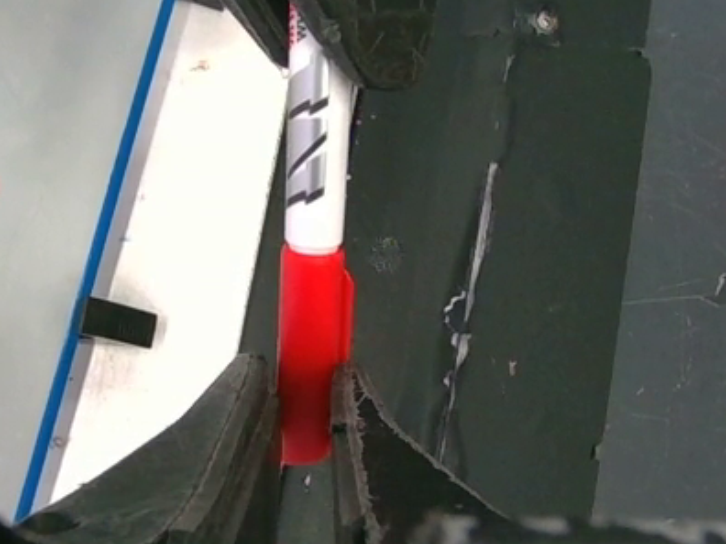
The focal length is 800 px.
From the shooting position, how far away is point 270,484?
128mm

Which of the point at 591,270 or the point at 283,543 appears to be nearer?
the point at 283,543

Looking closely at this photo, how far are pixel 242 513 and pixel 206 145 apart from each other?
24.0 centimetres

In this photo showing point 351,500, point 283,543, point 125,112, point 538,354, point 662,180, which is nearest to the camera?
point 351,500

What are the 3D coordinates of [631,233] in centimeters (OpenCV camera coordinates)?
(12.0, -1.7, 36.1)

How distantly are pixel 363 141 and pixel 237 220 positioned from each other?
64mm

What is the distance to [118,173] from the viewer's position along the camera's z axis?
284 millimetres

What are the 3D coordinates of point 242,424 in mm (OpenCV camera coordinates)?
(-16, 21, 107)

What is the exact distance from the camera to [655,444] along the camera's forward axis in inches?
13.79

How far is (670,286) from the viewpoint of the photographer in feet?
1.190

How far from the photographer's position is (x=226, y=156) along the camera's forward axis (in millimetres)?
318

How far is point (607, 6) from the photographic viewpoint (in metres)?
0.372

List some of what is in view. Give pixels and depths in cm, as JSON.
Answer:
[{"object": "black clip", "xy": [118, 323], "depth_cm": 27.1}]

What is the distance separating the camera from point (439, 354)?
1.084ft

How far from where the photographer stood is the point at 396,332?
0.327 meters

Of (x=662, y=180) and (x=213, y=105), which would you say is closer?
(x=213, y=105)

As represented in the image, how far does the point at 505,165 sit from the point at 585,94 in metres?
0.054

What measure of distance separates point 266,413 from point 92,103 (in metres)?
0.181
